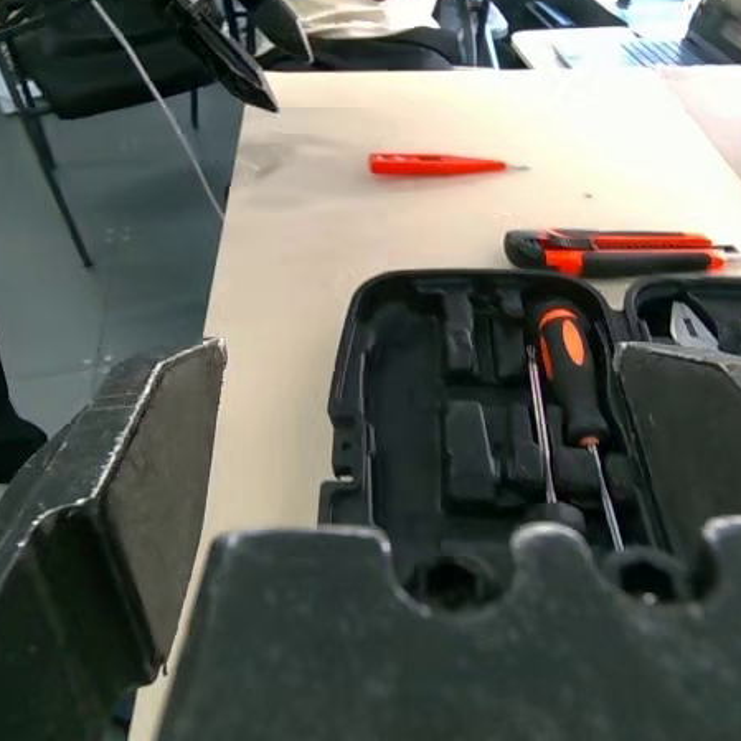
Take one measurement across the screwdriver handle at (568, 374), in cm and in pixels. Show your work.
Actual span ≈ 2.3 cm
Edge pixels: (548, 379), (594, 369)
Span in pixels = √((594 - 548)² + (379 - 369)²) = 47 px
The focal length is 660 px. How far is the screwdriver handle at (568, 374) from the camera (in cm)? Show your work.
Depth = focal length × actual span / span in pixels = 660 × 2.3 / 47 = 32.3 cm
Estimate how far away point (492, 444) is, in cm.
29.8
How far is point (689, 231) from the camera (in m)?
0.434
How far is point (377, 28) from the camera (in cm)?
120.3
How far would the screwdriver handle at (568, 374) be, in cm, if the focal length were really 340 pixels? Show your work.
Depth = focal length × actual span / span in pixels = 340 × 2.3 / 47 = 16.6 cm
